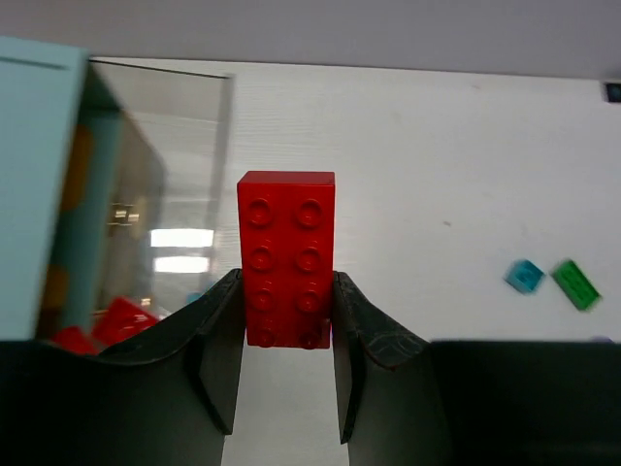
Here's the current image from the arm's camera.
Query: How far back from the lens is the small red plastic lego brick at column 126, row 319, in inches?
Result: 9.8in
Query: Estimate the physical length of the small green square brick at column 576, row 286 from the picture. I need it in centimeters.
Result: 6.6cm
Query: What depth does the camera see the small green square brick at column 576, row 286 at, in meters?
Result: 0.498m
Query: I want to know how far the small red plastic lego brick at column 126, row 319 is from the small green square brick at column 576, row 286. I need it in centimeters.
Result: 53.9cm
